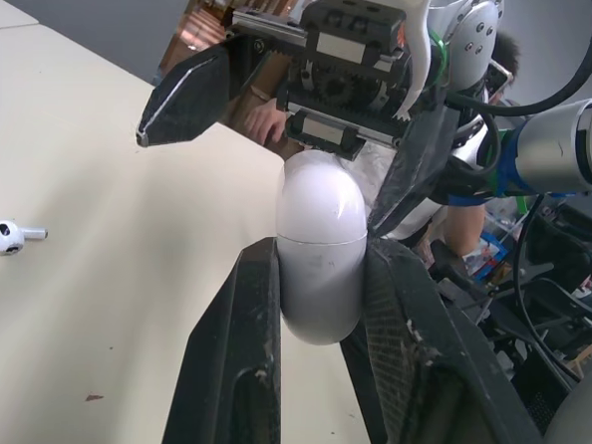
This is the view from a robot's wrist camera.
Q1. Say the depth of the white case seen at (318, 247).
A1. 8.3 centimetres

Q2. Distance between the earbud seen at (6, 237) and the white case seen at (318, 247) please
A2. 20.2 centimetres

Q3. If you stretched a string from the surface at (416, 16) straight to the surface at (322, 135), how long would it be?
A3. 5.5 centimetres

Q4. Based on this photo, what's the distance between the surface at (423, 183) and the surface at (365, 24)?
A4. 5.7 centimetres

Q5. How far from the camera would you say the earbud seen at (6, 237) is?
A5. 20.7 centimetres

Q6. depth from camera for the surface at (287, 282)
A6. 8.6 centimetres

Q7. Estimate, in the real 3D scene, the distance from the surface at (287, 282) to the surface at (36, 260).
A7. 19.5 centimetres

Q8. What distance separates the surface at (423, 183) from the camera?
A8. 13.4 centimetres

